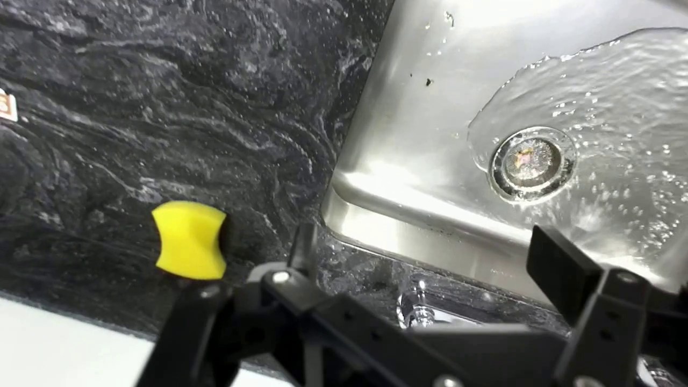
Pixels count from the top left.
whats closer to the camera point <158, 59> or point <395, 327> point <395, 327>
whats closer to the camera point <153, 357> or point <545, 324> point <153, 357>
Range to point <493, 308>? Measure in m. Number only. 0.496
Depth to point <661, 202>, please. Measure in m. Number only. 0.550
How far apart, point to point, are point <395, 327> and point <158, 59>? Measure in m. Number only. 0.379
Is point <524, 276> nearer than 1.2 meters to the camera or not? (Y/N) Y
